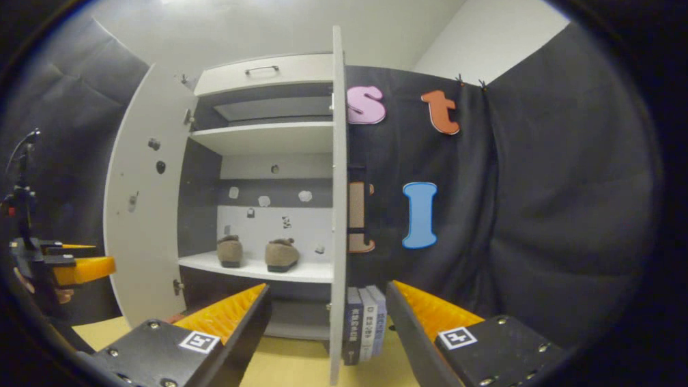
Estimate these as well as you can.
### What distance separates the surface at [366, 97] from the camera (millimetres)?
922

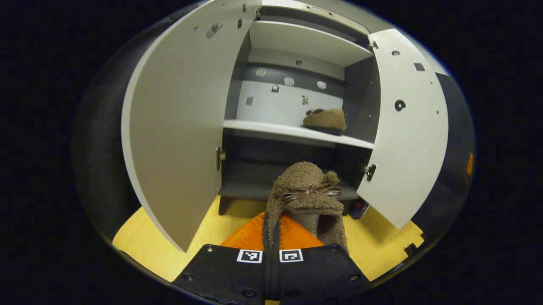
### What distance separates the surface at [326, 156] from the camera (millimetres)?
624

